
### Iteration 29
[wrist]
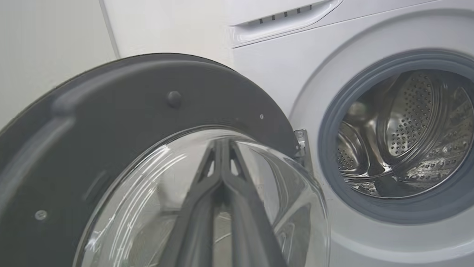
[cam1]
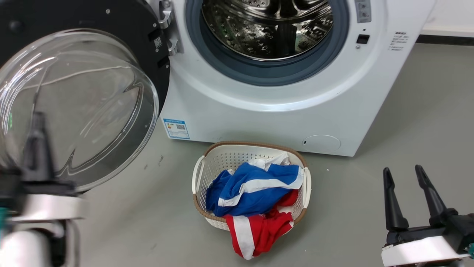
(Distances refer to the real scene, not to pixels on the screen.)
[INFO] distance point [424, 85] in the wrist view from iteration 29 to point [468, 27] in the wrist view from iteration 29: 0.434 m

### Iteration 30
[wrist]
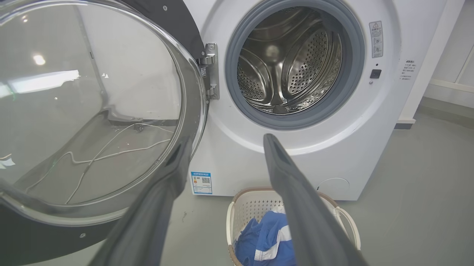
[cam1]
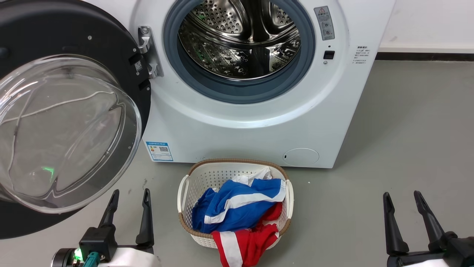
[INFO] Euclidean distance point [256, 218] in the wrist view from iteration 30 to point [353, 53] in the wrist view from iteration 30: 0.545 m
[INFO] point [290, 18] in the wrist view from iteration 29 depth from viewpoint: 0.402 m
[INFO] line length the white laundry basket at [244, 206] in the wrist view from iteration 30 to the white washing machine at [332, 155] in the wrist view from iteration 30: 0.315 m
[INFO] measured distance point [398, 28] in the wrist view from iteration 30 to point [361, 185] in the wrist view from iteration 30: 0.484 m
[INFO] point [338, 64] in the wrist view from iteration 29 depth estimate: 0.415 m
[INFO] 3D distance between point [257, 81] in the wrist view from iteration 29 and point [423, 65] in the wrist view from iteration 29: 0.284 m
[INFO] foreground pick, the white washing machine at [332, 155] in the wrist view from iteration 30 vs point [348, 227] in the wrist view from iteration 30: point [348, 227] in the wrist view from iteration 30
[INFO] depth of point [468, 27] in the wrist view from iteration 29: 0.349 m
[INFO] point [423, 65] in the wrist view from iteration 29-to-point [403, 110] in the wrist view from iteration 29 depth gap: 0.368 m
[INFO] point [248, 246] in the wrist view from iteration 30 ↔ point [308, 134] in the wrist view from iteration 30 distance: 0.357 m
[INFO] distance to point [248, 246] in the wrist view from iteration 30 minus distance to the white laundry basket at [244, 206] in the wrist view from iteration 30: -0.076 m
